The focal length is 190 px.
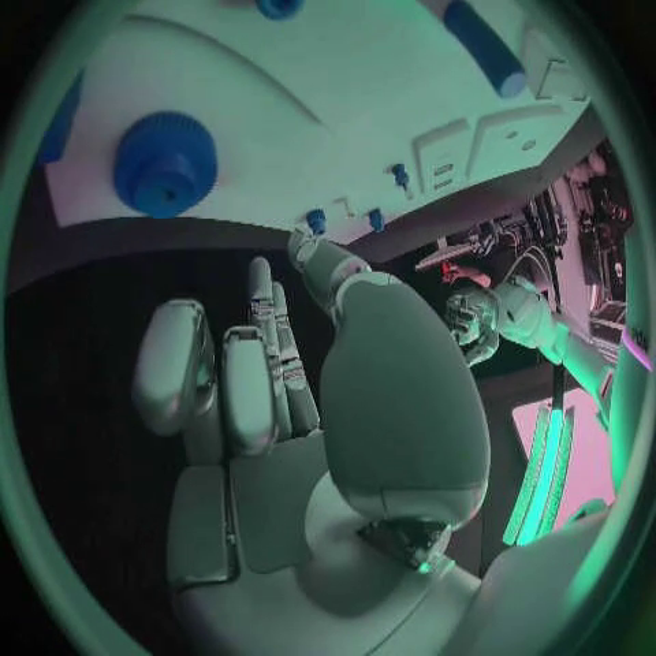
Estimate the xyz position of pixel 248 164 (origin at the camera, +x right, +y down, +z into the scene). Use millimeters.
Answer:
(-51, -90, 102)

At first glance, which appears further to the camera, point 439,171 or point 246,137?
point 439,171

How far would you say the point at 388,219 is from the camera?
0.281 meters

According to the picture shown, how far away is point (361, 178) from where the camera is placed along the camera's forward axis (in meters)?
0.158

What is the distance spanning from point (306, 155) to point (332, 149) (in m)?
0.020

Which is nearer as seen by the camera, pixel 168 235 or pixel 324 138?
pixel 324 138

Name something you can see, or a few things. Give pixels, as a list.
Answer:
- round knurled knob [164, 163]

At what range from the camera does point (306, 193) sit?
15.9 centimetres

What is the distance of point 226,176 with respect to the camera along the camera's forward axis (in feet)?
0.338

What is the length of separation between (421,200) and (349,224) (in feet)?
0.388

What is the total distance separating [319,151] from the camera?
0.112m

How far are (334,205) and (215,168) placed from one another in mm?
145

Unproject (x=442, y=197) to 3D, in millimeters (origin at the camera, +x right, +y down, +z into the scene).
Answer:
(191, -168, 233)

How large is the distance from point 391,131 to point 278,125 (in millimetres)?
84

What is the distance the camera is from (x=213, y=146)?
70mm

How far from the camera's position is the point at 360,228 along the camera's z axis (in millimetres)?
294

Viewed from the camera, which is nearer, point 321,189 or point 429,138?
point 429,138

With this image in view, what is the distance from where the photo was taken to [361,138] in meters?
0.108
